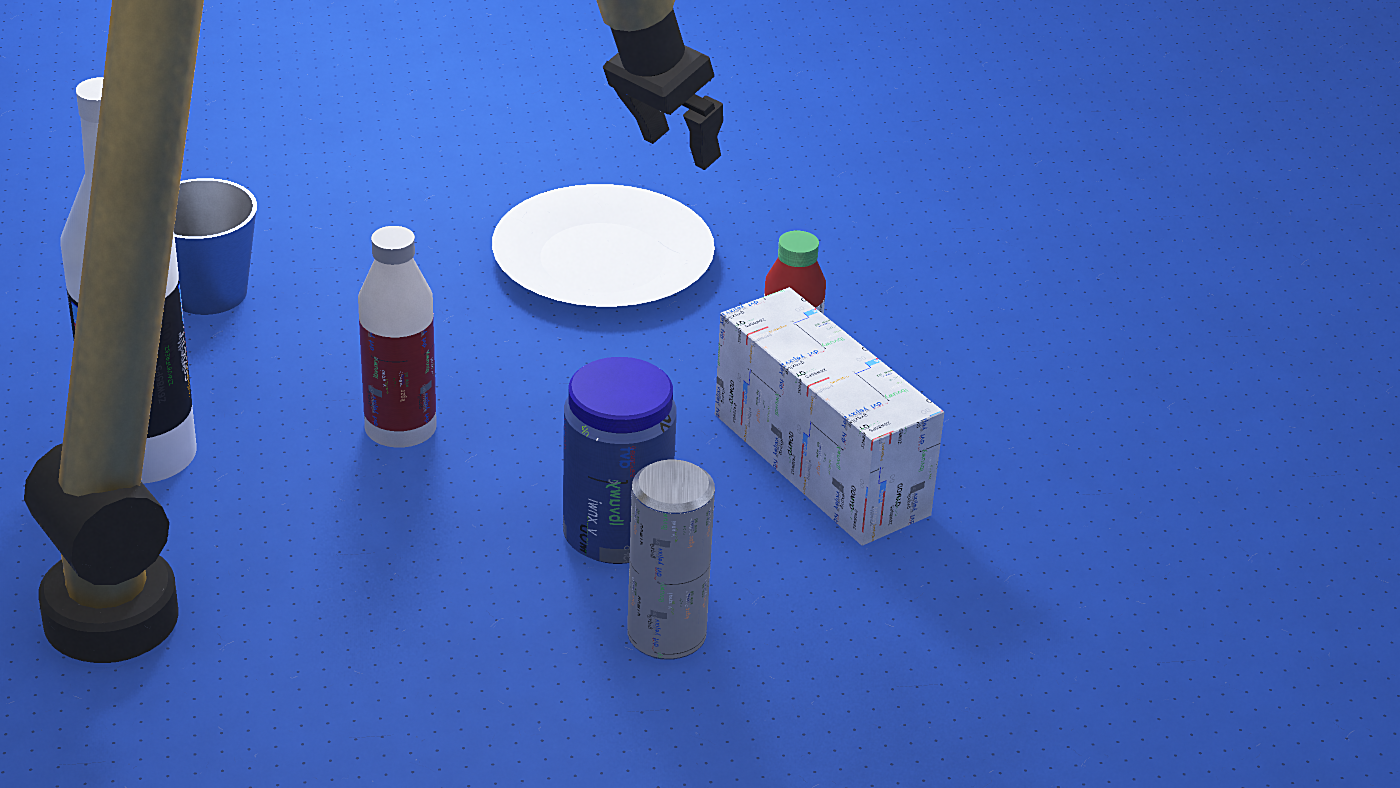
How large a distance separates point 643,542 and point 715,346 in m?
0.373

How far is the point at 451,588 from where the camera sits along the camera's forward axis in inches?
65.09

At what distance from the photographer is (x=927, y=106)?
2209 millimetres

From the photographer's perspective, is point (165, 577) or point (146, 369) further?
point (165, 577)

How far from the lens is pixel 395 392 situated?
5.724 ft

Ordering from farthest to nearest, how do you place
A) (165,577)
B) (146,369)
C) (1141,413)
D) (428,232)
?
(428,232)
(1141,413)
(165,577)
(146,369)

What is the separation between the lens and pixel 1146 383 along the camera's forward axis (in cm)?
187.8

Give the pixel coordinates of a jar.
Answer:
(612, 449)

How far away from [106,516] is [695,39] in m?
0.955

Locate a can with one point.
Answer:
(670, 558)

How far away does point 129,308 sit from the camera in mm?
1457

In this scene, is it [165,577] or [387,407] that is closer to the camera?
[165,577]

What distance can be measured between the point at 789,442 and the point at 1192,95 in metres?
0.710

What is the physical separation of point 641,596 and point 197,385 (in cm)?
44.5

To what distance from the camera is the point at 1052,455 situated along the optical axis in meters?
1.800

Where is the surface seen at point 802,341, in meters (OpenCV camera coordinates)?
(0.074, -0.038, 1.740)

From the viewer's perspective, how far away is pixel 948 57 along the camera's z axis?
2.285 metres

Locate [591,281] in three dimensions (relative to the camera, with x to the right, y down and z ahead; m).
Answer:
(-0.088, -0.091, 1.952)

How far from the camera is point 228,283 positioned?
6.185ft
